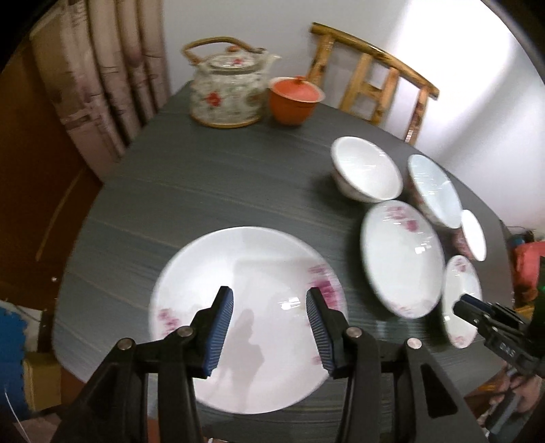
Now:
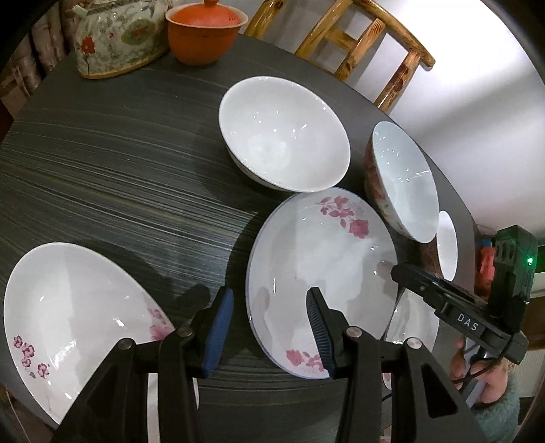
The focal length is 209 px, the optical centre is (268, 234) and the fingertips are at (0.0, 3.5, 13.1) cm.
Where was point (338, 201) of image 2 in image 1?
[396, 209]
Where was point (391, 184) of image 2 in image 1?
[426, 197]
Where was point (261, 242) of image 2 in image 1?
[363, 235]
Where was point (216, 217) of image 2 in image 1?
[333, 221]
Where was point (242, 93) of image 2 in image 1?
[339, 147]
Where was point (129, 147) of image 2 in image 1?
[264, 177]
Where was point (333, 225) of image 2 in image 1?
[396, 224]
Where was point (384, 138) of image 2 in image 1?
[416, 166]
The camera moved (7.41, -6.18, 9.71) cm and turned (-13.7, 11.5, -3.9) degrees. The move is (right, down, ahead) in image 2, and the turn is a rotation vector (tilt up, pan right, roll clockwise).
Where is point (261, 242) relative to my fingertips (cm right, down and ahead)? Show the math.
Match in image 1: (363, 235)
Lens distortion: too large to triangulate
Depth: about 14.2 cm
Right of the camera = (x - centre x) * depth / focal length = (261 - 268) * 14.2 / 209 = -0.5 cm
Down from the camera = (y - centre y) * depth / focal length = (242 - 234) * 14.2 / 209 = 0.5 cm
From the fingertips = (right, down, depth) - fingertips = (-0.5, 0.5, 14.2) - (0.0, 3.5, 13.1) = (-0.5, -3.0, 1.1) cm
Would the fingertips close on that exact spot? no
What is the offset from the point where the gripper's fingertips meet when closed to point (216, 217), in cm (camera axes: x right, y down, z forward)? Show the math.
Match in image 1: (333, 221)
Lens distortion: small
Without the rotation = (333, 221) rotated by (13.7, -11.5, 3.9) degrees = (293, 174)
Parallax in x = 293 - 216 = 77 px
Pixels from centre = 293 - 268 = 25 px
Depth = (focal length * move right - pixels from centre * move ahead) / parallax = (209 * 7.41 - 25 * 9.71) / 77 = (1548.69 - 242.75) / 77 = 1305.94 / 77 = 17.0 cm
Right of the camera = (x - centre x) * depth / focal length = (216 - 268) * 17.0 / 209 = -4.2 cm
Down from the camera = (y - centre y) * depth / focal length = (217 - 234) * 17.0 / 209 = -1.4 cm
From the fingertips = (right, down, depth) - fingertips = (-4.2, -1.4, 17.0) - (0.0, 3.5, 13.1) = (-4.2, -4.9, 3.9) cm
Would the fingertips close on that exact spot? no
